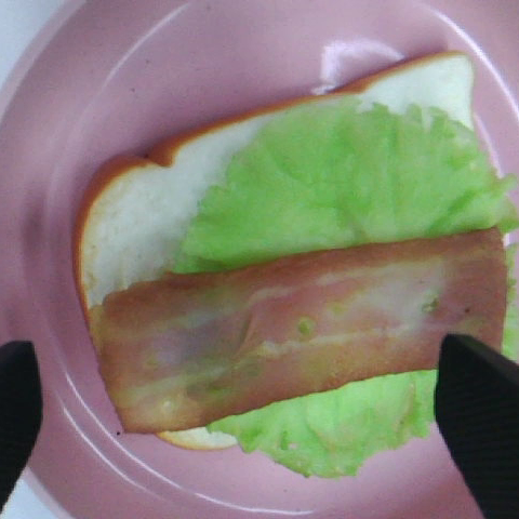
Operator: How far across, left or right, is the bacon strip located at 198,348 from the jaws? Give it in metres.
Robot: left by 0.010 metres
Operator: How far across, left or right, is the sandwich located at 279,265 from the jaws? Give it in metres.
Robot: right by 0.013 metres
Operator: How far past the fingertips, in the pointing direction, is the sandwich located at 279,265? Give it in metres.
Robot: 0.039 metres
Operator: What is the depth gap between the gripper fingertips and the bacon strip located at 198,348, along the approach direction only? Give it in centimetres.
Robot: 2.4 centimetres
